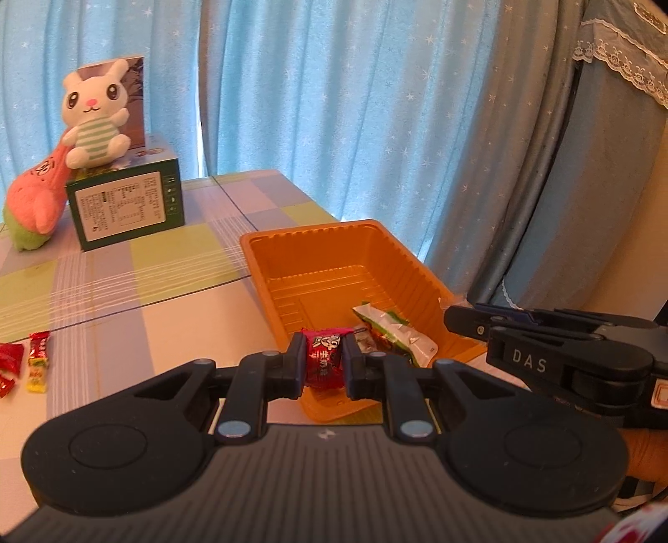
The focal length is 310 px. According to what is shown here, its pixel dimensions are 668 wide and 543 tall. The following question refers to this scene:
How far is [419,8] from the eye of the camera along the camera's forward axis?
0.644m

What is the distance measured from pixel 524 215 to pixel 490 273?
12.43 inches

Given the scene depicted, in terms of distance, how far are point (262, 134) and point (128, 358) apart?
0.676m

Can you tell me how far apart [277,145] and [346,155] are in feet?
0.660

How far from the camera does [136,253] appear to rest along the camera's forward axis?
440 mm

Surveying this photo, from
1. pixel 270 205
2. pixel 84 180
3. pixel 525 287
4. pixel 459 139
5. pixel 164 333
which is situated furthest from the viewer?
pixel 525 287

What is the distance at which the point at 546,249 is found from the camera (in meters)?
0.934

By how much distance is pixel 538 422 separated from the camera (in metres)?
0.053

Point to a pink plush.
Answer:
[37,200]

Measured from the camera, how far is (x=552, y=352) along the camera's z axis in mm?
104

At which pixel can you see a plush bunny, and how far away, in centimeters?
(97, 112), 35.5 centimeters

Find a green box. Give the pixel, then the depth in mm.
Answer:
[125,200], 432 mm

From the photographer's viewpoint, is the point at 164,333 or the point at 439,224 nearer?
the point at 164,333

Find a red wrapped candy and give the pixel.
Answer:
[323, 355]

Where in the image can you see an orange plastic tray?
(267,267)

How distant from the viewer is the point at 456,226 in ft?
3.973

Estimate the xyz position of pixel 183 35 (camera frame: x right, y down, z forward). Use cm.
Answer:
(-31.9, -51.1, 50.6)

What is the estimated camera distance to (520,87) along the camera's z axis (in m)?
0.824

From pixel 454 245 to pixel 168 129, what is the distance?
45.08 inches

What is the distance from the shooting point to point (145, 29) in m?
0.504

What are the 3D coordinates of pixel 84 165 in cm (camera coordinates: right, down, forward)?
(-39.0, -15.9, 37.4)

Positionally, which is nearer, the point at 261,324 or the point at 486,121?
the point at 261,324
